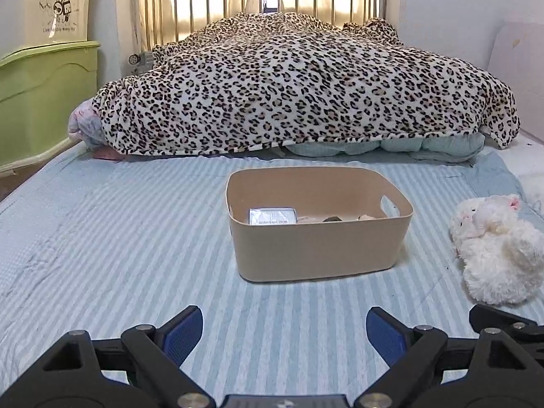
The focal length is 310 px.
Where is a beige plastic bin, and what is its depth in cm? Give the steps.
Pixel: (318, 249)
Opposite edges: (229, 228), (413, 215)
Size in pixels = sqrt((413 - 229)^2 + (228 - 215)^2) = 184 px
True size ≈ 28.3 cm
Distance from the camera = focal length * true size / size in pixels = 310 * 28.3 / 184 = 47.7 cm
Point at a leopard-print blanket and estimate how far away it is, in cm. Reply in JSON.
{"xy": [302, 87], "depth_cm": 81.8}
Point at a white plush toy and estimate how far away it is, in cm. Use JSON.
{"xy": [501, 251], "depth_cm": 42.9}
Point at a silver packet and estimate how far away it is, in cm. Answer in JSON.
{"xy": [273, 217], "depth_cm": 44.1}
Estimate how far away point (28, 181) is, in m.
0.82
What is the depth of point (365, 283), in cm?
49.7
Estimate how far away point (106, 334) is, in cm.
38.8
